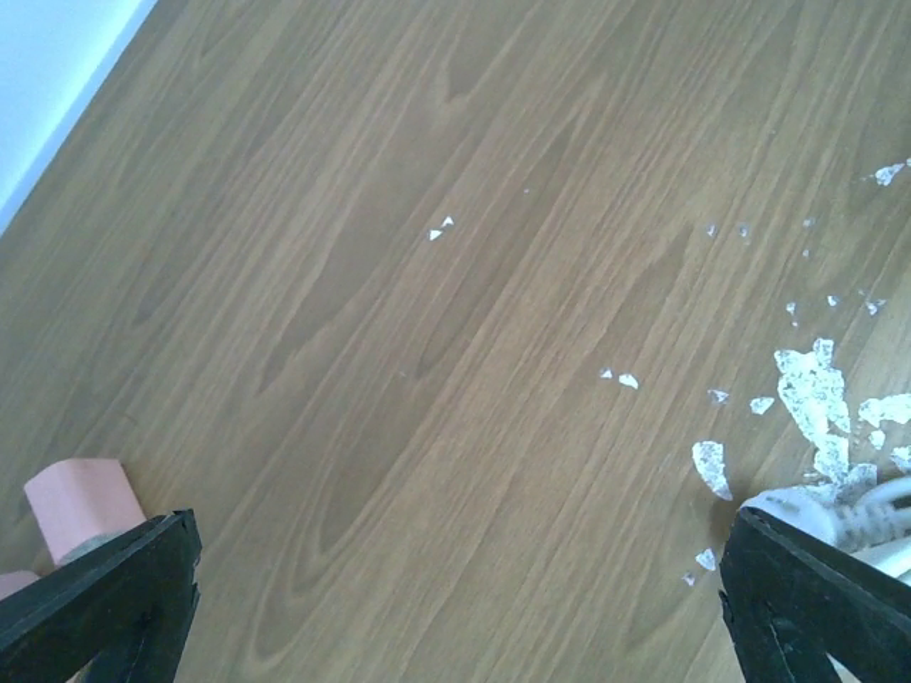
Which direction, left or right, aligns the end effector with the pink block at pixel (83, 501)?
left
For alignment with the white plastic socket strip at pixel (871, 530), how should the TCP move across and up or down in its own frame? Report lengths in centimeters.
17.3cm to the right / 9.6cm down
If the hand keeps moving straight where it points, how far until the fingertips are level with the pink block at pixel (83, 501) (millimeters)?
roughly 132mm
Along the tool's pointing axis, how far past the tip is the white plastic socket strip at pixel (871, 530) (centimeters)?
roughly 10.4cm
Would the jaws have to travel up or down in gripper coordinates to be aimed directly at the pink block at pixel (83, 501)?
down
